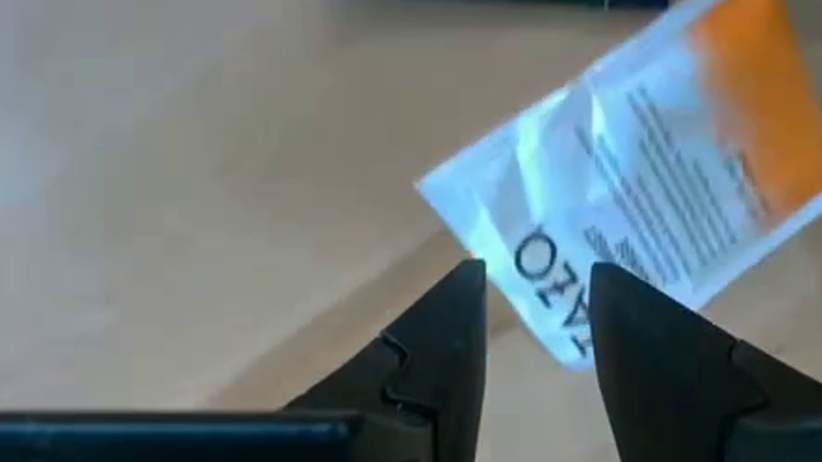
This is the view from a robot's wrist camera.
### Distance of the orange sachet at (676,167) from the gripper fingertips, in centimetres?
About 3.8 cm.

